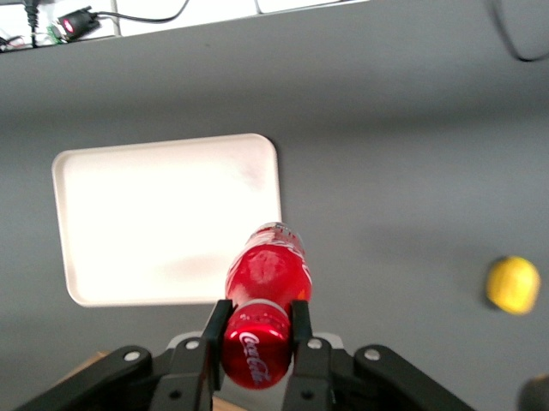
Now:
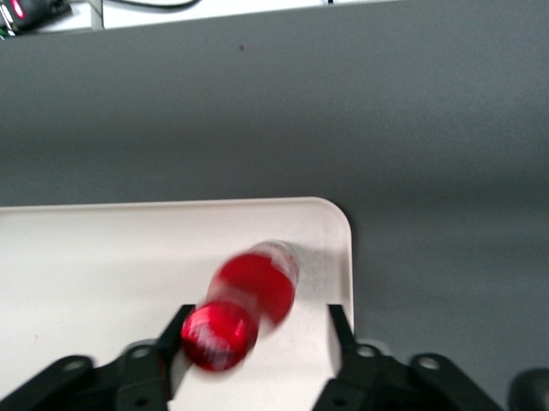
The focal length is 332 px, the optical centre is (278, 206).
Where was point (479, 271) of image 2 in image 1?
[349, 172]
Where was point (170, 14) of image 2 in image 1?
[160, 25]
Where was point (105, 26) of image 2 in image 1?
[122, 34]
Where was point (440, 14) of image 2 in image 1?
[325, 18]
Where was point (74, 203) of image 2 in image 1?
[115, 145]
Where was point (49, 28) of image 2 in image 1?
[87, 37]
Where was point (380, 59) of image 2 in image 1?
[290, 48]
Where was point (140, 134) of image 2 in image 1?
[150, 102]
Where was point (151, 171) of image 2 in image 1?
[159, 124]
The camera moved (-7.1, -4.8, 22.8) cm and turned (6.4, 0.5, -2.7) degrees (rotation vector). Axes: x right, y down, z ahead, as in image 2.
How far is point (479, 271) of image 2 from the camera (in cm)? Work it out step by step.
Match in image 1: (349, 172)
Lens distortion: small
Corrected for the turn = (349, 172) rotated by (-6.4, -0.5, 2.7) degrees = (346, 213)
Shift in x = 346 - 479 = -133 px
Pixels from centre = 346 - 278 = 68 px
Depth = (focal length · move right - pixels from centre · move ahead) / shift = (332 · (-7.1) - 68 · 22.8) / (-133) = (-2357.2 - 1550.4) / (-133) = -3907.6 / (-133) = 29.4 cm
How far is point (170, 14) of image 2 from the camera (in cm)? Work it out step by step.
Match in image 1: (160, 25)
Lens distortion: small
Corrected for the turn = (160, 25) rotated by (-6.4, -0.5, 2.7) degrees = (170, 65)
Shift in y = 65 - 14 = 51 px
Pixels from centre = 65 - 206 = -141 px
Depth = (focal length · move down - pixels from centre · move ahead) / shift = (332 · (-4.8) - (-141) · 22.8) / 51 = (-1593.6 - (-3214.8)) / 51 = 1621.2 / 51 = 31.8 cm
